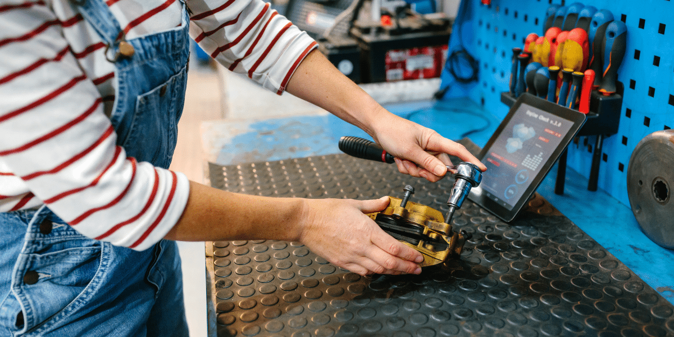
[INFO] sensor-to-point column 586, row 99 distance: 91.2cm
[INFO] range point column 409, row 137 to the tablet at column 523, row 154: 17.3cm
[INFO] direct distance point column 265, row 230–point column 586, row 99: 52.9cm
[INFO] the tablet distance from viewpoint: 90.3cm
[INFO] point column 265, row 230 depth: 66.6cm
[INFO] point column 191, row 201 camera depth: 62.1cm
[INFO] depth at point column 409, row 137: 86.8cm
